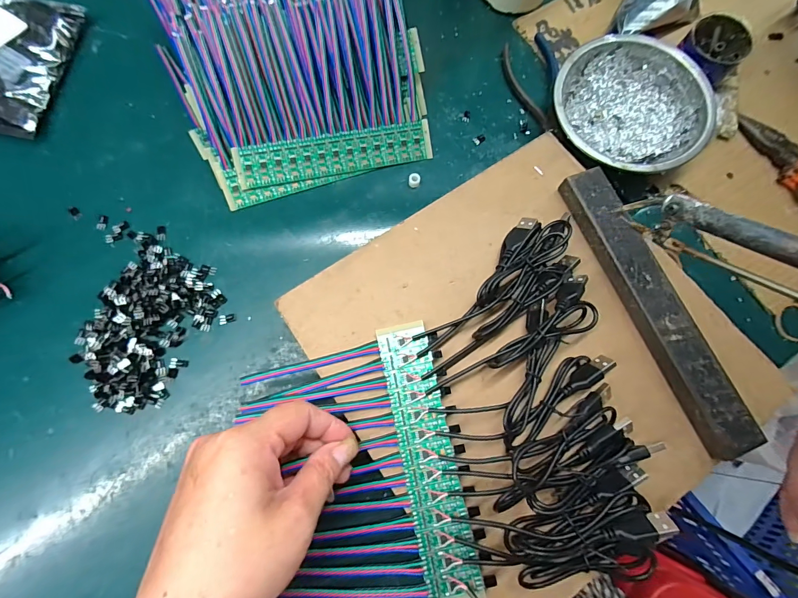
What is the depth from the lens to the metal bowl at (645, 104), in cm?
32.8
